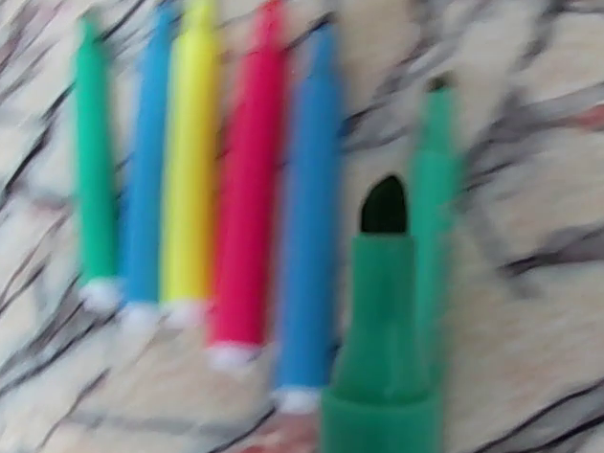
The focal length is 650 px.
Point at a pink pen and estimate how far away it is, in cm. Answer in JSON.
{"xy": [254, 136], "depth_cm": 19.4}
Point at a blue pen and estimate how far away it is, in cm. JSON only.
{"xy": [313, 181], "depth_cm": 18.5}
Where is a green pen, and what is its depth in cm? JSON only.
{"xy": [381, 398], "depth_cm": 6.4}
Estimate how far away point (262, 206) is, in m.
0.188
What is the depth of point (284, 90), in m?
0.204
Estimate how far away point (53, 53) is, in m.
0.248
